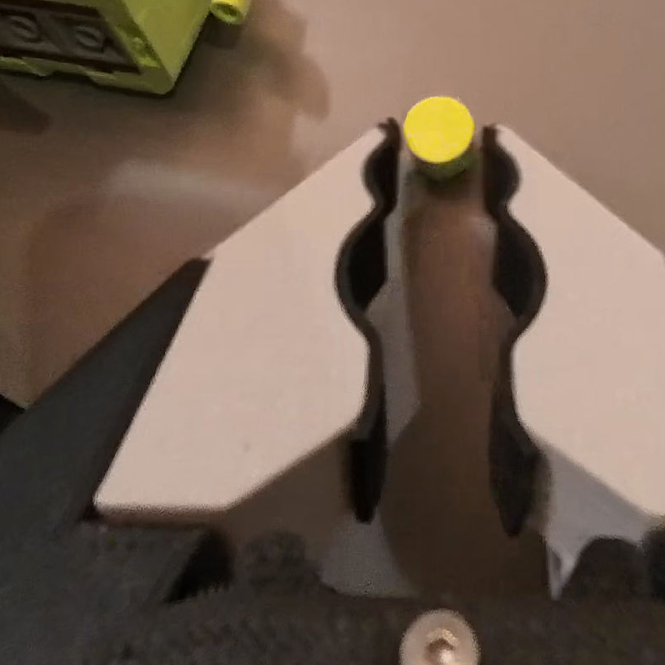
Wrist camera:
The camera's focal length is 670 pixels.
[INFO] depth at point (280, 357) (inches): 3
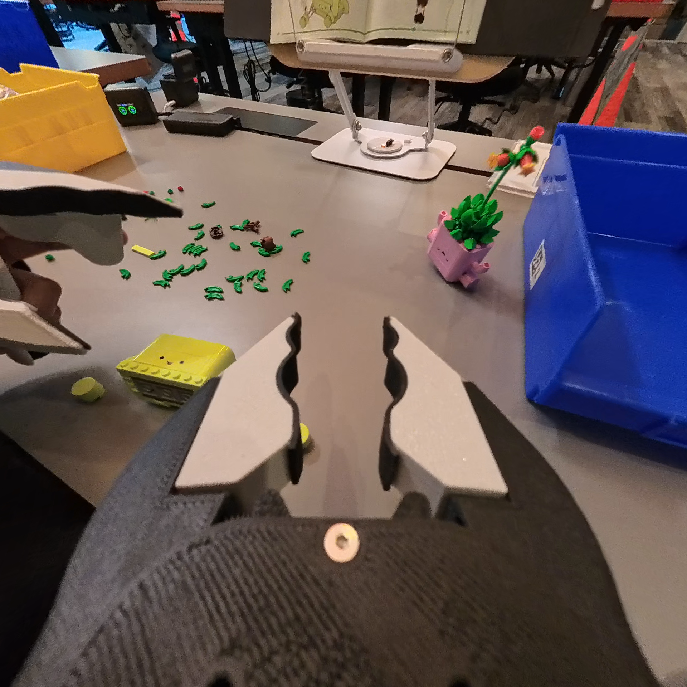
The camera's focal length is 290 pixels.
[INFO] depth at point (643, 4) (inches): 39
